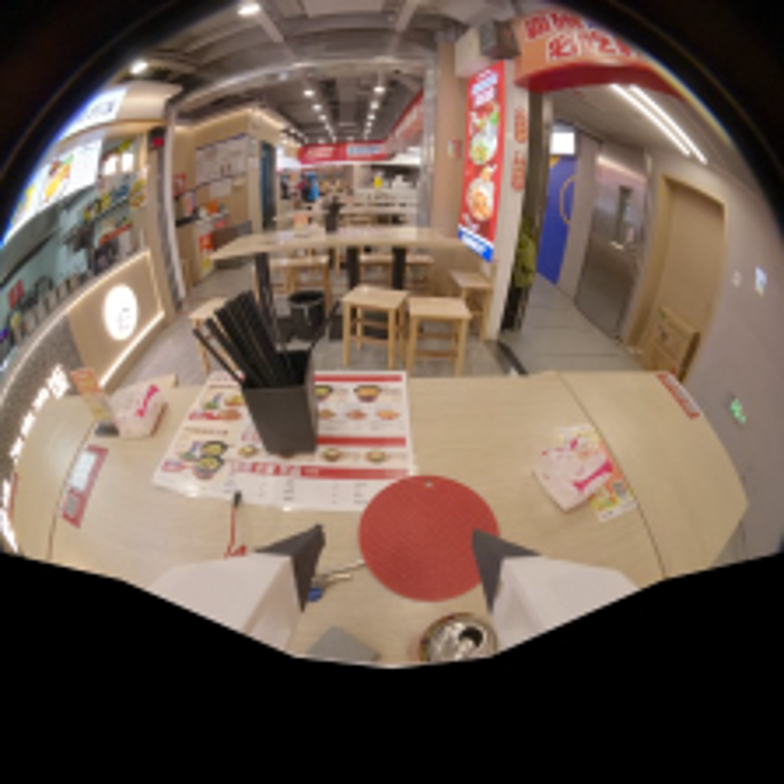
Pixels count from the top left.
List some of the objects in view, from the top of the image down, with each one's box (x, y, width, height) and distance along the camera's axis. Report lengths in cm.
- wooden stool: [406, 252, 28, 46], 227.4 cm
- wooden stool: [452, 270, 42, 70], 193.9 cm
- wooden stool: [343, 284, 63, 87], 156.6 cm
- black trash bin: [287, 290, 39, 50], 189.4 cm
- wooden stool: [406, 298, 66, 76], 156.6 cm
- wooden stool: [189, 298, 42, 76], 152.3 cm
- black chopstick: [206, 318, 56, 70], 35.5 cm
- paper menu: [154, 374, 259, 137], 44.7 cm
- paper menu: [556, 424, 81, 98], 37.0 cm
- red round mat: [360, 476, 137, 126], 34.5 cm
- metal beverage can: [416, 612, 81, 50], 16.6 cm
- grey flat object: [308, 626, 70, 36], 21.8 cm

